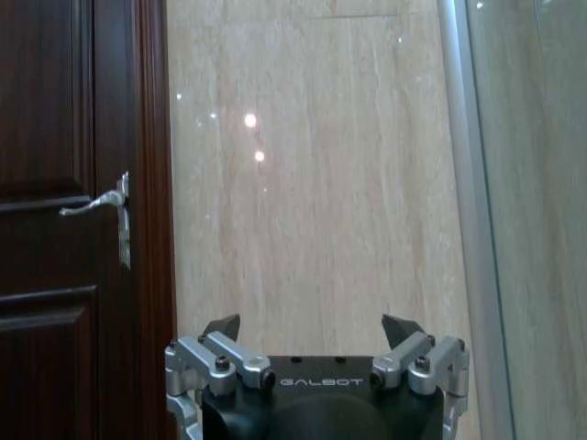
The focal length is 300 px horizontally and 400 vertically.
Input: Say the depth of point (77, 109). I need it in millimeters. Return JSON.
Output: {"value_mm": 616}
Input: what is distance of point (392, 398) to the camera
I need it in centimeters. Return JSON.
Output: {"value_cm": 12.4}
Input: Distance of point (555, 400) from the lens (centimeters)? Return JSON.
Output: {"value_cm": 51.2}
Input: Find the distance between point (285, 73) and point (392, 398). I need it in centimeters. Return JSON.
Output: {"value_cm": 49.9}
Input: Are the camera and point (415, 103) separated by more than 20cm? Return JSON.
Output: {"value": true}
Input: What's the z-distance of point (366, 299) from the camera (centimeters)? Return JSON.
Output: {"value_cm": 51.9}
